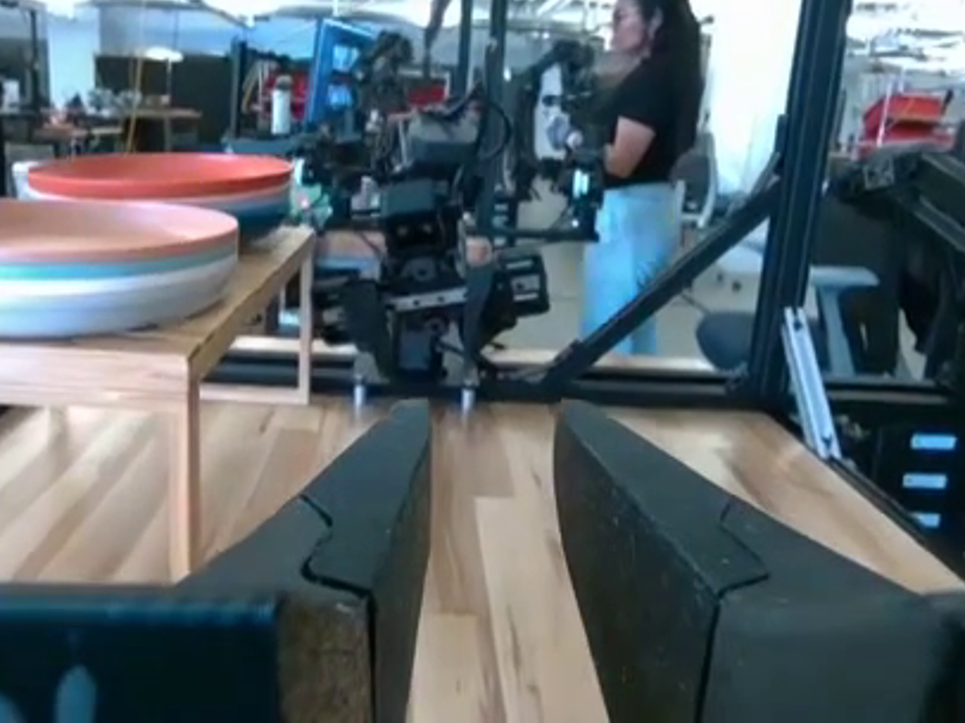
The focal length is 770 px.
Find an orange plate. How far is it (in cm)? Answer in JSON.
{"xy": [155, 186], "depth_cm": 50.9}
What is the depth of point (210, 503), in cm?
55.4
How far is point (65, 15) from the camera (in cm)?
441.0
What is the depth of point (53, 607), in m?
0.035
